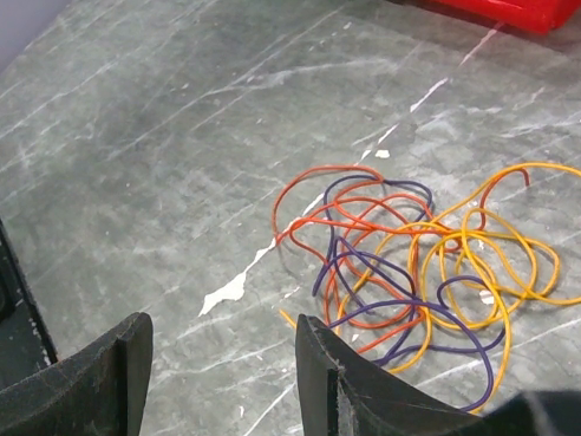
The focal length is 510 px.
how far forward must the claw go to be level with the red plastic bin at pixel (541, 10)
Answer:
around 193 mm
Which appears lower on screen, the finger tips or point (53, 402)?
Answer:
point (53, 402)
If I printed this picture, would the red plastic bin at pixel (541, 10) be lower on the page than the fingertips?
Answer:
no
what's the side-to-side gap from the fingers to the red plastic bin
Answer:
right 163 mm
